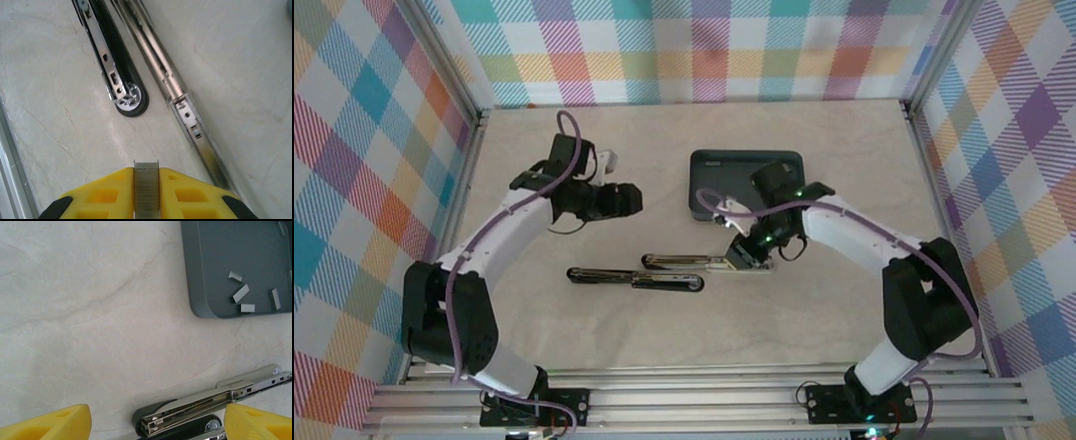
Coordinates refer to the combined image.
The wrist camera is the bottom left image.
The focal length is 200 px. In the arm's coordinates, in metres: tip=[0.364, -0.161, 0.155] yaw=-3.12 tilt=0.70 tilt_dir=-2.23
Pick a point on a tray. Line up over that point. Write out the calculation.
Tray: pixel (208, 266)
Where the gripper would land: (99, 381)
Offset right in the image ≈ 0.150 m
Offset up in the image ≈ 0.156 m
Image right, in the arm's axes = (cos(yaw), sin(yaw)) = (cos(-3.12), sin(-3.12)) = (-1.000, -0.022)
Image up, in the arm's axes = (-sin(yaw), cos(yaw)) = (0.022, -1.000)
Move = offset right × image right + offset up × image up = 0.150 × (-1.000, -0.022) + 0.156 × (0.022, -1.000) = (-0.147, -0.159) m
Target = tip + move = (0.364, -0.161) + (-0.147, -0.159) = (0.217, -0.320) m
Distance to move = √((-0.147)² + (-0.159)²) = 0.217 m
Lined up to begin with (within 0.02 m)? 0.217 ≥ 0.02, so no
